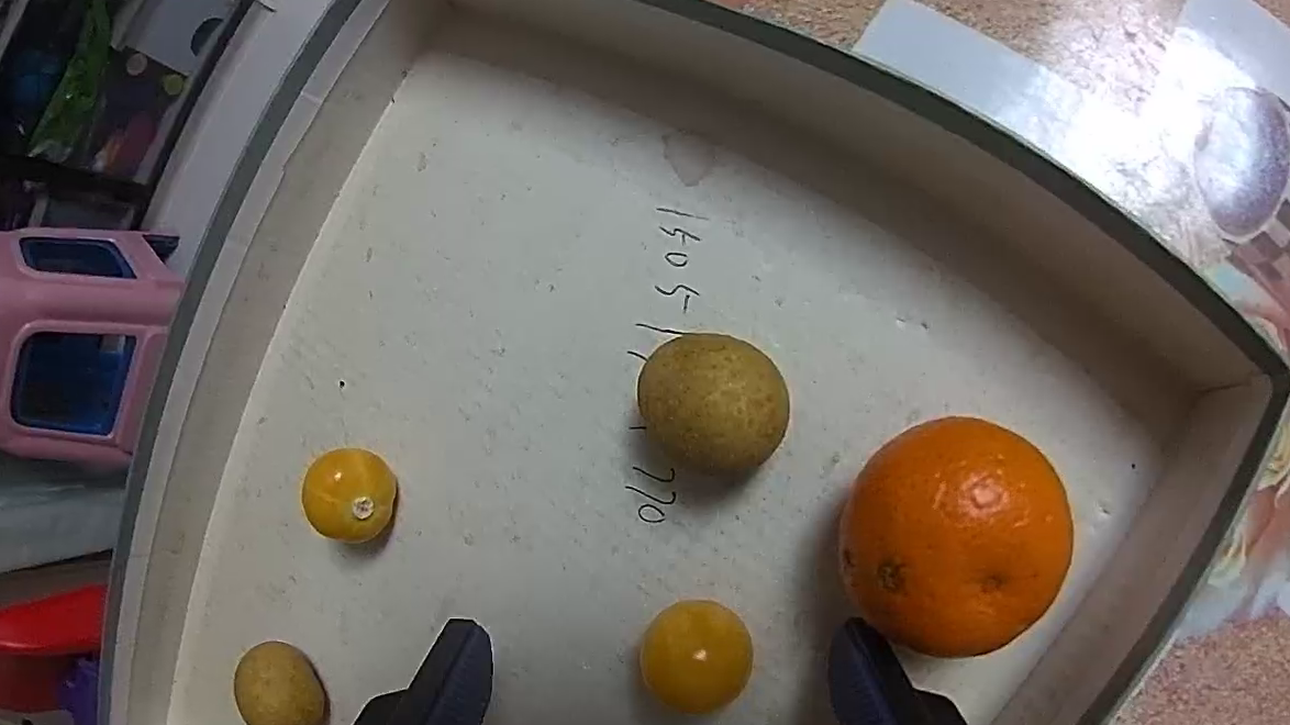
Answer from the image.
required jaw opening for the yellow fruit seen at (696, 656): 2 cm.
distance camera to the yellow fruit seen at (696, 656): 12 cm.
